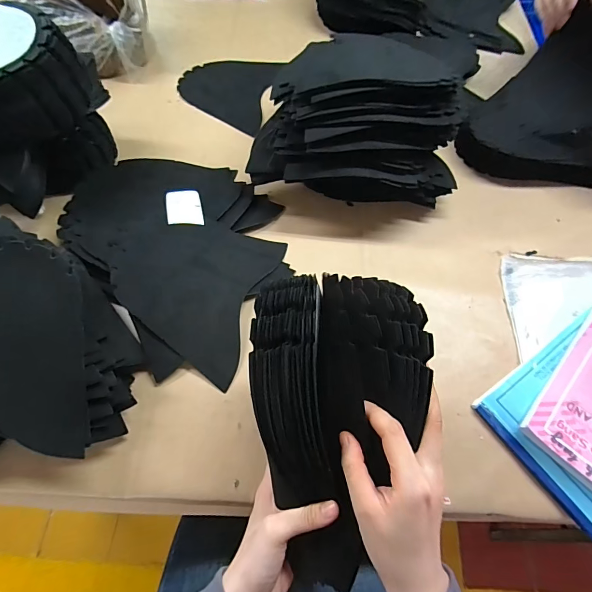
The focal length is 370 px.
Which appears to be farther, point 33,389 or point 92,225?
point 92,225

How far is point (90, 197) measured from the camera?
0.577m

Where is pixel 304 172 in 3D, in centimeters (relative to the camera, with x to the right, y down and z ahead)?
(1.4, -18.8, 56.0)

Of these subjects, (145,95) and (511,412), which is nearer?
(511,412)

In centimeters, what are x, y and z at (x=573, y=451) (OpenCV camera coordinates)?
(33.8, 19.0, 44.7)

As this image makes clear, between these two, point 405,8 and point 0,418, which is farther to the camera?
point 405,8

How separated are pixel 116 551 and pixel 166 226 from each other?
0.994 metres

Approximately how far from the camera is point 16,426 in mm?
404

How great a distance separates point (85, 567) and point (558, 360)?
1.249 meters

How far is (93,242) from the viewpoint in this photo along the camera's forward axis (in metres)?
0.540

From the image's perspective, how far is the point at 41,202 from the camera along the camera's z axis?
59.2 cm

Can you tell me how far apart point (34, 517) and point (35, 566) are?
12.0 centimetres

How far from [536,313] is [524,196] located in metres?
0.228

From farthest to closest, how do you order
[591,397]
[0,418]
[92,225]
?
[92,225]
[591,397]
[0,418]

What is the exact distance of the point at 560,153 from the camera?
0.667 m

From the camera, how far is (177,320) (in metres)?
0.514

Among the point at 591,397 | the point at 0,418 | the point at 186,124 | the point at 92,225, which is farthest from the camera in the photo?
the point at 186,124

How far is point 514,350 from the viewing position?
539mm

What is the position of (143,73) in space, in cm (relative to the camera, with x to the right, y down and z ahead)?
(-33.2, -48.5, 79.9)

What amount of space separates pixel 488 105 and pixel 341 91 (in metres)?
0.390

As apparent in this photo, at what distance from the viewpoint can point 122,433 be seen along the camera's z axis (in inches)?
17.98

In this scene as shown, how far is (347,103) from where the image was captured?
512 mm

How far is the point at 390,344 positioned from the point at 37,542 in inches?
49.03
